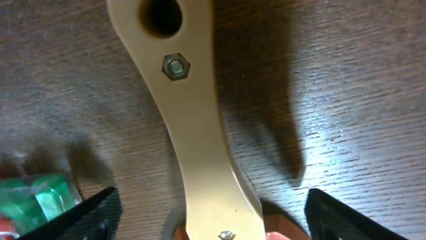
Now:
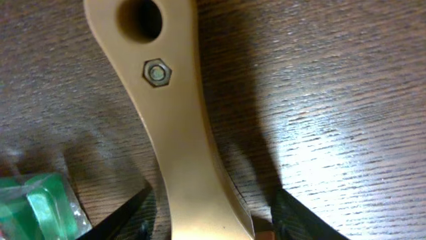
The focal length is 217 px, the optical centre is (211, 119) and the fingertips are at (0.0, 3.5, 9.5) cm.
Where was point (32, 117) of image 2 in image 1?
[36, 123]
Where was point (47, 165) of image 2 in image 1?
[51, 165]
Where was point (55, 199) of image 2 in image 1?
[61, 198]
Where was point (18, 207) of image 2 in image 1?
[28, 206]
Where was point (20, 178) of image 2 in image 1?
[27, 179]
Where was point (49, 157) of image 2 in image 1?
[53, 159]
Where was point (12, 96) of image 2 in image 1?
[17, 104]
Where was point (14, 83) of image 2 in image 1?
[19, 92]
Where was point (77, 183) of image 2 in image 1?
[80, 181]
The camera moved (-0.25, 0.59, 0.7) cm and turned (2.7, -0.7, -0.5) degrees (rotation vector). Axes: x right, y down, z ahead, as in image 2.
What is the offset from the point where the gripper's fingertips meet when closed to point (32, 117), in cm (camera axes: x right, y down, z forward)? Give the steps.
Same point in image 1: (36, 123)
Lens distortion: small
Corrected for the turn = (36, 123) rotated by (-2.7, 0.7, 0.5) degrees = (40, 132)
Disparity in y = 132 - 117 = 15 px
Pixels from centre = 132 - 119 = 13 px
Depth = (focal length × move down - pixels from centre × move ahead) / disparity = (217 × 0.59 - 13 × 0.7) / 15 = (128.03 - 9.1) / 15 = 118.93 / 15 = 7.9 cm
Right of the camera = (x - centre x) × depth / focal length = (32 - 211) × 7.9 / 217 = -6.5 cm
Down from the camera = (y - centre y) × depth / focal length = (117 - 119) × 7.9 / 217 = -0.1 cm
Offset = (right, down, depth) - fingertips = (-6.5, -0.1, 7.9) - (0.0, 3.5, 9.5) = (-6.5, -3.6, -1.6) cm
If I closed now, would that point be between the fingertips? no
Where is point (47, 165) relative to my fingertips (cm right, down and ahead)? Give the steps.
Same point in image 1: (51, 165)
Lens distortion: small
Corrected for the turn = (51, 165) rotated by (-2.7, 0.7, 0.5) degrees = (53, 174)
Disparity in y = 174 - 165 = 9 px, too small to triangulate
Depth by eye ≈ 9.0 cm
Right of the camera = (x - centre x) × depth / focal length = (47 - 211) × 9.0 / 217 = -6.8 cm
Down from the camera = (y - centre y) × depth / focal length = (165 - 119) × 9.0 / 217 = 1.9 cm
Offset = (right, down, depth) - fingertips = (-6.8, 1.9, 9.0) - (0.0, 3.5, 9.5) = (-6.8, -1.6, -0.5) cm
If I closed now, would that point be between the fingertips? no
